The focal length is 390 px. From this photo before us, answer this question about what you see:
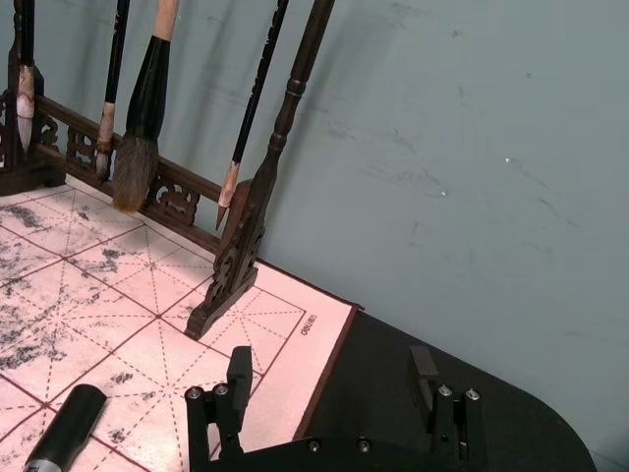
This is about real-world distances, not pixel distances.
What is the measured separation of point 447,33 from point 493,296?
0.254 metres

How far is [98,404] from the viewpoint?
0.226 meters

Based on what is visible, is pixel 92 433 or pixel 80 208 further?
pixel 80 208

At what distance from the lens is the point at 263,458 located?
10.3 centimetres

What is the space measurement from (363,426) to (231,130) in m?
0.310

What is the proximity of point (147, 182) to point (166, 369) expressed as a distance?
0.149 metres

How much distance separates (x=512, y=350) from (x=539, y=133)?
22.3 centimetres

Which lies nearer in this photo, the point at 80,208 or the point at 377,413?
the point at 377,413

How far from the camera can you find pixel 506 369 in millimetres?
414

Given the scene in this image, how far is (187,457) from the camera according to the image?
22.8 cm

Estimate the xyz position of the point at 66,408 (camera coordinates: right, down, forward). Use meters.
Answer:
(-0.138, 0.097, 0.216)

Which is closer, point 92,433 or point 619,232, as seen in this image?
point 92,433

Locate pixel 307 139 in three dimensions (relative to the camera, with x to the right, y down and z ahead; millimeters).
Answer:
(-5, -99, 395)

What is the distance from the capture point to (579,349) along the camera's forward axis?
0.387m

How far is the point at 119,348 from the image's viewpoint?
0.277 meters

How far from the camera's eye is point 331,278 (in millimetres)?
438

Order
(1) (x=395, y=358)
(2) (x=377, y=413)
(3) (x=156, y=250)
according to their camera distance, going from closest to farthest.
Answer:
(2) (x=377, y=413)
(1) (x=395, y=358)
(3) (x=156, y=250)

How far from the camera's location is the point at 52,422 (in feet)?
0.682

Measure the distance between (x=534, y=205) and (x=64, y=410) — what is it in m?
0.392

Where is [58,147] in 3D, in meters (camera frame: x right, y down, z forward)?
(-0.293, -0.103, 0.443)

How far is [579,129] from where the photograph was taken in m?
0.326

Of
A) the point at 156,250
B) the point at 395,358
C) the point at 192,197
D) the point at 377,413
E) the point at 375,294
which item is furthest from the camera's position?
the point at 375,294

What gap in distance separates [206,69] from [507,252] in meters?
0.354
